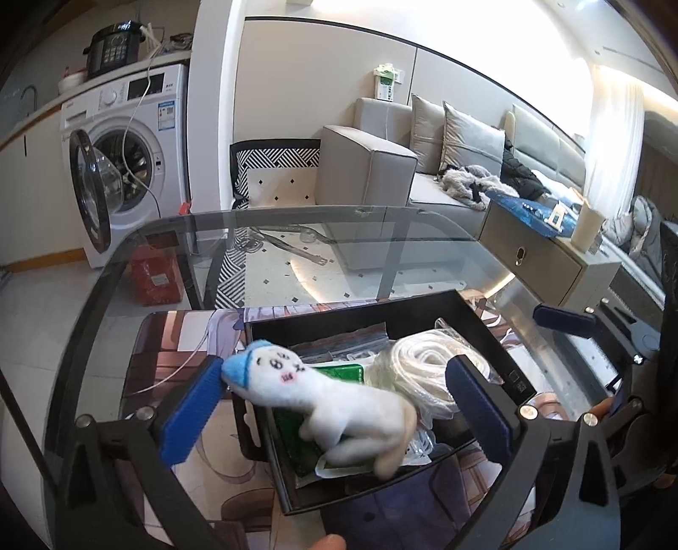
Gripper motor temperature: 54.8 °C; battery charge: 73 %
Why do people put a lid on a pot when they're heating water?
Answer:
A lid traps heat and steam, so the water boils sooner.
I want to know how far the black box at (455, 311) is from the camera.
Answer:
209 mm.
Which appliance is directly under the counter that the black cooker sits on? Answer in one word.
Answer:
Washer
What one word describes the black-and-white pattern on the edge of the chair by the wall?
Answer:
Geometric
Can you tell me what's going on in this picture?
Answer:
A gripper with blue pads is positioned around a white plush toy at an open black box on a glass table, with a living area behind it.
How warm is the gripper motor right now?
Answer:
The gripper motor is at 54.8 °C.
